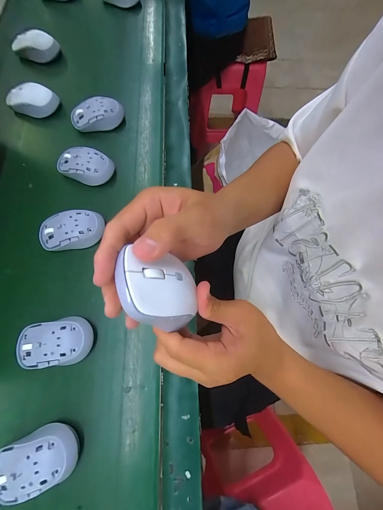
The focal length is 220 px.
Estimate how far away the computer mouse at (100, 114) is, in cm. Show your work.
Opposite edges: (70, 114), (124, 114)
Physical size ≈ 10.5 cm
Size in pixels = 124 - 70 = 54 px
Distance = focal length · physical size / size in pixels = 220 · 10.5 / 54 = 42.8 cm
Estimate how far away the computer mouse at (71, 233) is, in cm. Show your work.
Opposite edges: (38, 233), (104, 227)
Physical size ≈ 10.7 cm
Size in pixels = √((104 - 38)² + (233 - 227)²) = 66 px
Distance = focal length · physical size / size in pixels = 220 · 10.7 / 66 = 35.7 cm
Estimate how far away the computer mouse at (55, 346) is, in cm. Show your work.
Opposite edges: (15, 350), (94, 336)
Physical size ≈ 11.0 cm
Size in pixels = √((94 - 15)² + (350 - 336)²) = 80 px
Distance = focal length · physical size / size in pixels = 220 · 11.0 / 80 = 30.2 cm
